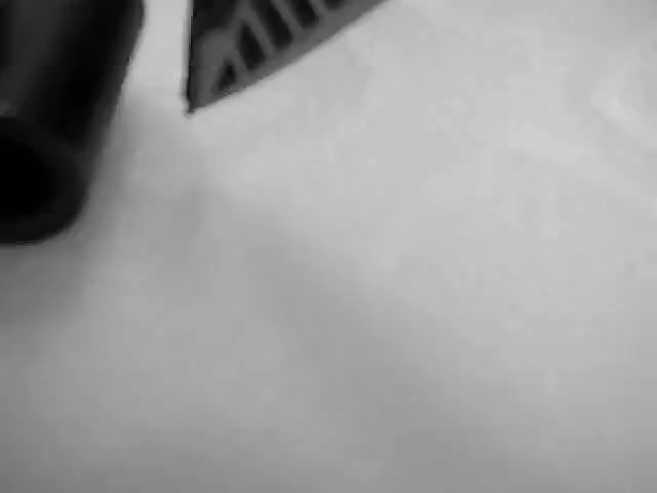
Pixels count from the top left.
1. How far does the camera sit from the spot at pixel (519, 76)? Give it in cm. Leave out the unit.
11.3
